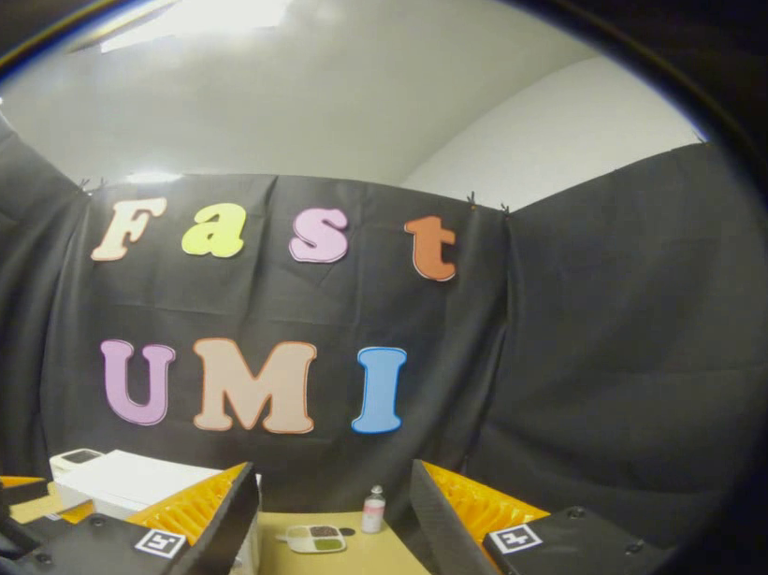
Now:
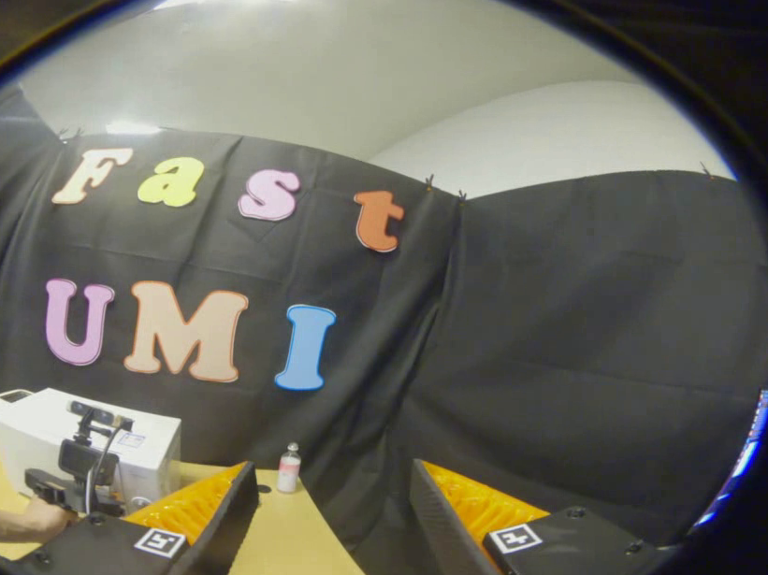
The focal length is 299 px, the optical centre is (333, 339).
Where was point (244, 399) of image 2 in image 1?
[322, 448]
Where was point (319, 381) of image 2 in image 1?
[396, 422]
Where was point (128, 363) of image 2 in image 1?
[198, 421]
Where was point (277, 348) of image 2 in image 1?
[351, 394]
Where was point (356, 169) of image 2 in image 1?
[400, 198]
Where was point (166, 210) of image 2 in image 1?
[215, 262]
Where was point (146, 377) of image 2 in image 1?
[218, 434]
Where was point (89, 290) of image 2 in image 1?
[148, 350]
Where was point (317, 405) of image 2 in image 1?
[397, 445]
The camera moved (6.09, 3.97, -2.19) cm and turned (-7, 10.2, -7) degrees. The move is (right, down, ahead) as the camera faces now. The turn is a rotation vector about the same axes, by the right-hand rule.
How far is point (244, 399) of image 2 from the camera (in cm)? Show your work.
Match in image 1: (322, 448)
Lens distortion: too large to triangulate
Depth by eye ≈ 92.0 cm
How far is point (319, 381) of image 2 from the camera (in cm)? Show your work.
Match in image 1: (396, 422)
Lens distortion: too large to triangulate
Depth by eye ≈ 101.3 cm
